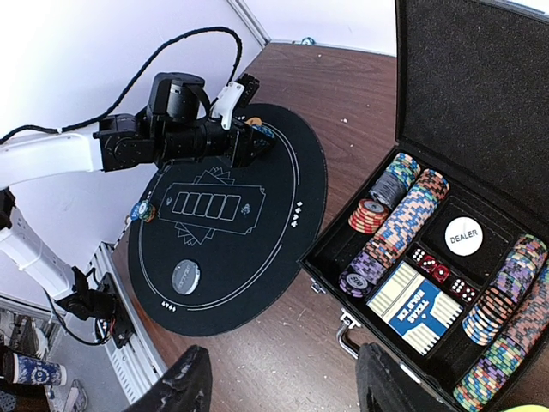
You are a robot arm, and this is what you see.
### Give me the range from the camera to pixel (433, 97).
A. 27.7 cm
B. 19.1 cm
A

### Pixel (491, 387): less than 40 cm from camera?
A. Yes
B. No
A

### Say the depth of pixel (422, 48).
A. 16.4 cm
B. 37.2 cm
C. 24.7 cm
C

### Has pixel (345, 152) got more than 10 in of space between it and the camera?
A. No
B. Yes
B

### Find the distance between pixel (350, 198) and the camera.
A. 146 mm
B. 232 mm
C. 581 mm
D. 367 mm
D

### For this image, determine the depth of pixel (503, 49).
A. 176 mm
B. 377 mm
A

